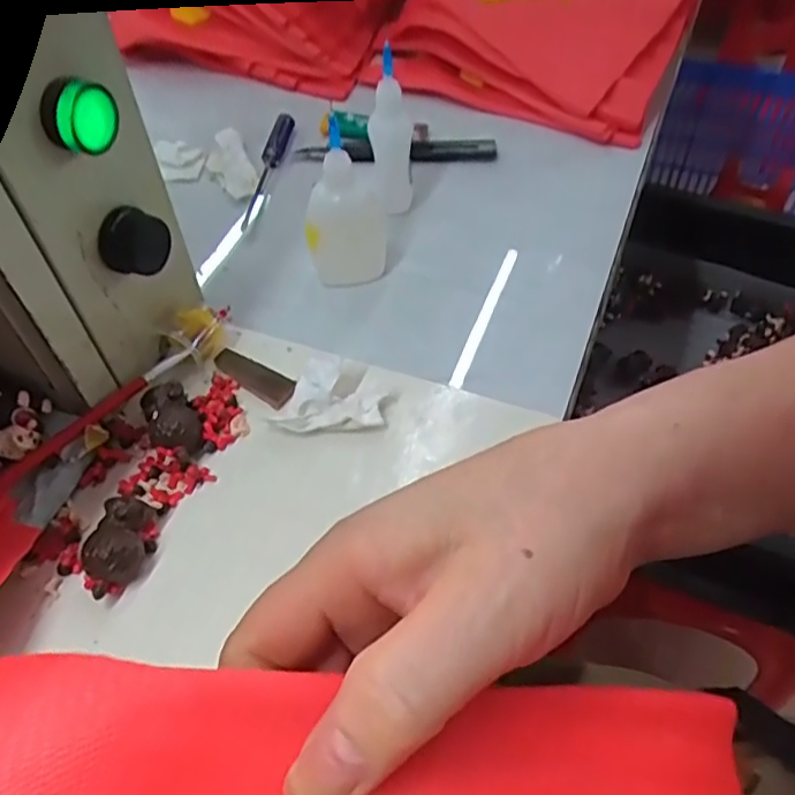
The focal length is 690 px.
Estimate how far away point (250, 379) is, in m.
0.37
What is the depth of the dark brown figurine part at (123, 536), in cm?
30.9
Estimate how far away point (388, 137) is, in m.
0.41
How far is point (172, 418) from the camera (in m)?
0.34
